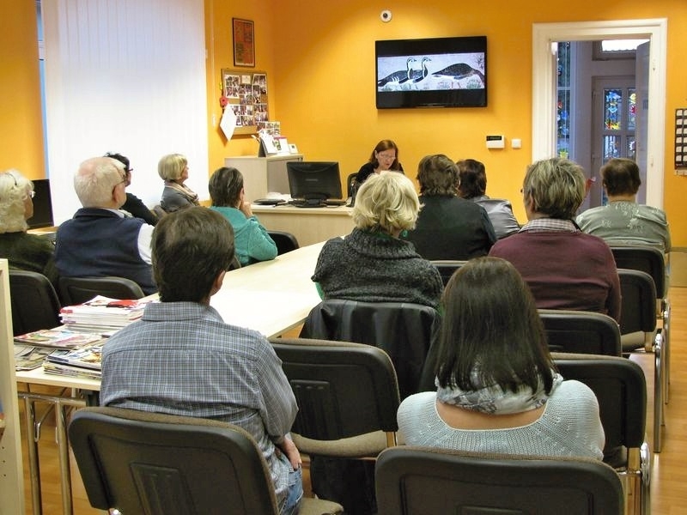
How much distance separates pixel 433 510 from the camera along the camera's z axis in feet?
5.08

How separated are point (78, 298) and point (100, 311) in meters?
0.98

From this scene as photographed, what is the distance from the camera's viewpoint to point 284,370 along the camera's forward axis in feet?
7.68

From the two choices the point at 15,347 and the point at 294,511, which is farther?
the point at 15,347

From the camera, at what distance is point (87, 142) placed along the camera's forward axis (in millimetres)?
6301

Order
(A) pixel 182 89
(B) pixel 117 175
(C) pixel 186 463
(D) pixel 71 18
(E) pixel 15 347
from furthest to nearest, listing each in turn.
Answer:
(A) pixel 182 89, (D) pixel 71 18, (B) pixel 117 175, (E) pixel 15 347, (C) pixel 186 463

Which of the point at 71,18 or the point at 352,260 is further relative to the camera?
the point at 71,18

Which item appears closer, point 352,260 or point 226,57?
point 352,260

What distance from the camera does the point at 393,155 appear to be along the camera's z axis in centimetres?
757

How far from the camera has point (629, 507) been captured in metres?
3.24

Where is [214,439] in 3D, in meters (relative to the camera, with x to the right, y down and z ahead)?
(-0.25, 0.35, 1.63)

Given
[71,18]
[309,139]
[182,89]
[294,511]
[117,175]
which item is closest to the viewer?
[294,511]

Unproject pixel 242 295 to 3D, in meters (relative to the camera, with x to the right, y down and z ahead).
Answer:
(-0.42, 0.16, 3.52)

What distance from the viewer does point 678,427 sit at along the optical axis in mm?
4102

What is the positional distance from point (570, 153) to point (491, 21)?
3901 mm

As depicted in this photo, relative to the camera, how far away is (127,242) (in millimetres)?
3947

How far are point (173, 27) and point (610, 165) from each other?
4335 mm

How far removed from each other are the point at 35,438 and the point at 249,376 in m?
1.16

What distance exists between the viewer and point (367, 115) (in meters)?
8.89

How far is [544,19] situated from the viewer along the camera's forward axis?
26.8 ft

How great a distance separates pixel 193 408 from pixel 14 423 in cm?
80

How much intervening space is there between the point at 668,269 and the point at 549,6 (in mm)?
4394

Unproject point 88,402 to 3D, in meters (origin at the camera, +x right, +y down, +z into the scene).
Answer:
(-0.76, 0.43, 2.54)
